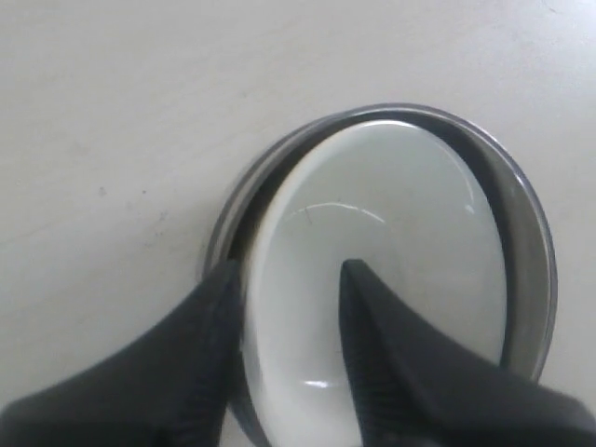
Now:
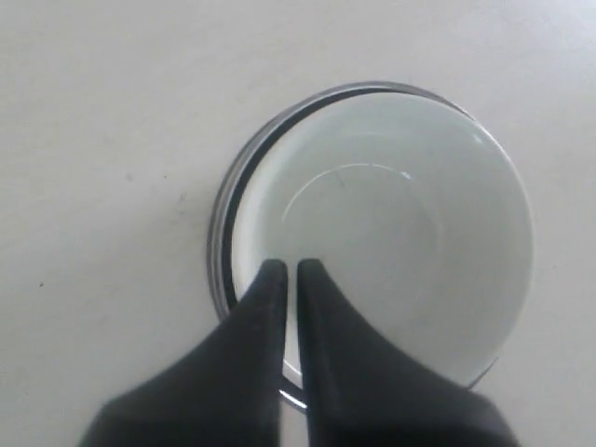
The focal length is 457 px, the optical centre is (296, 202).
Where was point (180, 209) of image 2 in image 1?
[159, 229]
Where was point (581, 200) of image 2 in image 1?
[588, 232]
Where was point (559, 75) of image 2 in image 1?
[572, 99]
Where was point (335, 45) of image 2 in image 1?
[342, 52]
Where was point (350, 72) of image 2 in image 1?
[356, 83]
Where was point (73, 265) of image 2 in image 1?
[29, 292]
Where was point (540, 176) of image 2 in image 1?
[548, 205]
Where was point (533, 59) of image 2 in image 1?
[547, 79]
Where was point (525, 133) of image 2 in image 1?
[536, 159]
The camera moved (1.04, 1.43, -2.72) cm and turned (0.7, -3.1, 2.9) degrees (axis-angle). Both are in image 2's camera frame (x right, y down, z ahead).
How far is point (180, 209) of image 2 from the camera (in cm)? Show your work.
Match in image 1: (159, 229)
Lens distortion: small
With the camera's turn undone = (159, 229) rotated by (-0.7, 3.1, -2.9) degrees = (187, 240)
Parallax in y = 240 - 209 = 31 px
Pixels from centre = 240 - 202 = 38 px
Depth = (focal length × move down - pixels from centre × move ahead) / parallax = (457 × 1.43 - 38 × (-2.72)) / 31 = (653.51 - (-103.36)) / 31 = 756.87 / 31 = 24.4 cm
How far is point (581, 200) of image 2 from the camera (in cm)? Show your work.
Match in image 1: (588, 232)
Lens distortion: small
With the camera's turn undone = (588, 232) rotated by (-0.7, 3.1, -2.9) degrees = (626, 223)
Parallax in x = 626 - 581 = 45 px
Pixels from centre = 626 - 296 = 330 px
Depth = (focal length × move right - pixels from centre × move ahead) / parallax = (457 × 1.04 - 330 × (-2.72)) / 45 = (475.28 - (-897.6)) / 45 = 1372.88 / 45 = 30.5 cm
